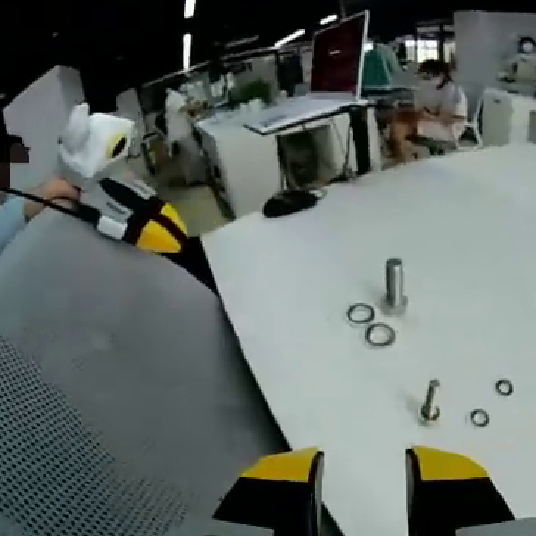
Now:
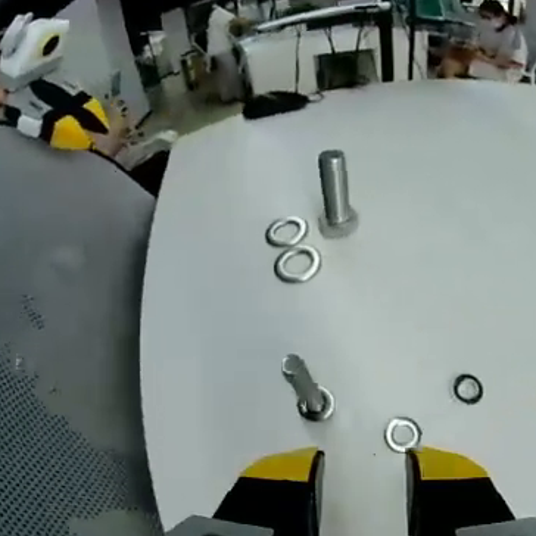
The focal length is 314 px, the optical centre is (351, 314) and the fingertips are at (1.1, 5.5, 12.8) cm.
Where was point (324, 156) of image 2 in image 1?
[389, 264]
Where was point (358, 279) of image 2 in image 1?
[422, 338]
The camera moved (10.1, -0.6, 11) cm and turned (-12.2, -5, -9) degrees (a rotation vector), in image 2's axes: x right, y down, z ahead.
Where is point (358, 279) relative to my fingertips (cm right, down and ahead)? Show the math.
In image 1: (422, 338)
Lens distortion: small
Corrected for the turn = (422, 338) rotated by (12.2, 5, 9) degrees = (452, 284)
Shift in x = 452 - 358 = 94 px
Pixels from centre = 452 - 351 = 101 px
Depth = (focal length · move right - pixels from centre · move ahead) / shift = (314 · 10.1 - 101 · 11) / 94 = (3171.4 - 1111) / 94 = 2060.4 / 94 = 21.9 cm
Right of the camera = (x - centre x) · depth / focal length = (358 - 351) · 21.9 / 314 = 0.5 cm
Down from the camera = (y - centre y) · depth / focal length = (279 - 314) · 21.9 / 314 = -2.4 cm
Offset = (right, down, depth) - fingertips = (0.5, -2.4, 21.9) - (1.1, 5.5, 12.8) = (-0.6, -7.9, 9.1) cm
If I closed now, would that point be between the fingertips? no
